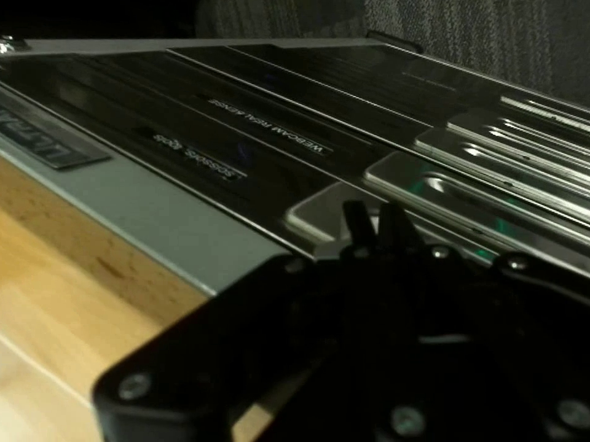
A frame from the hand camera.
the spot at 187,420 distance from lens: 75 millimeters
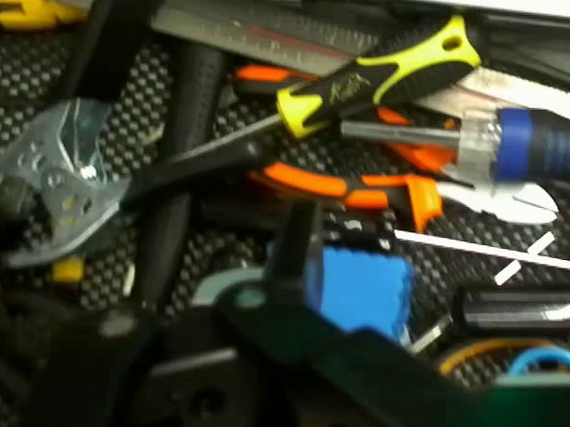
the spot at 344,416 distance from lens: 82 millimeters
